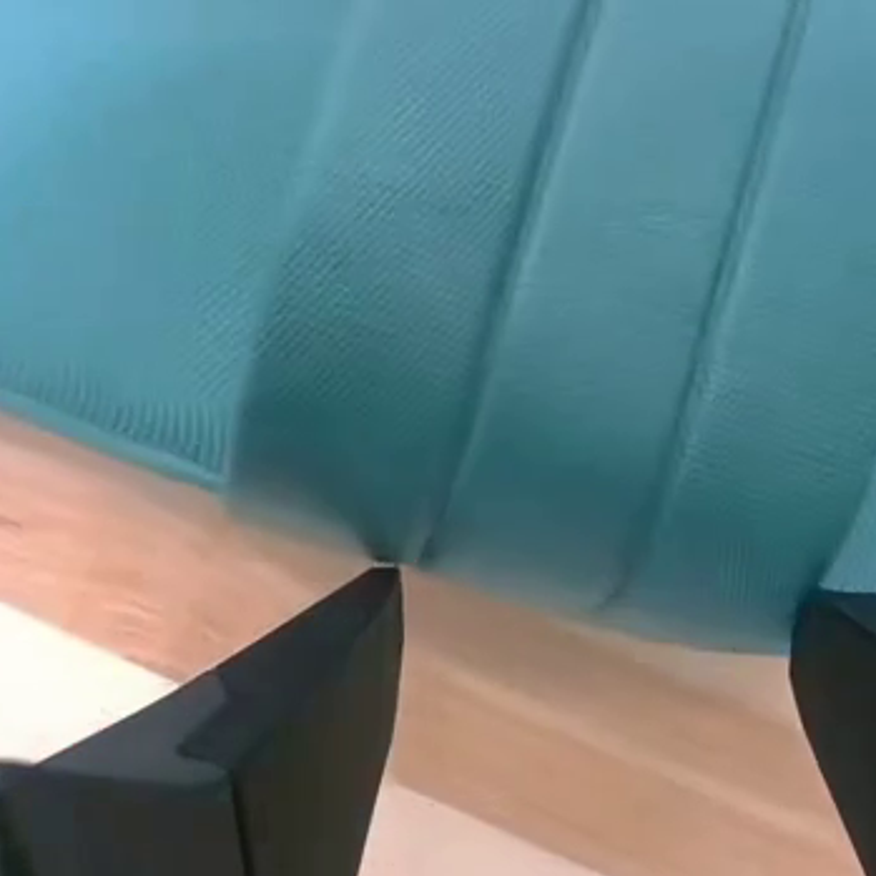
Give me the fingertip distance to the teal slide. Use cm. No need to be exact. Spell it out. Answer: Four centimetres.
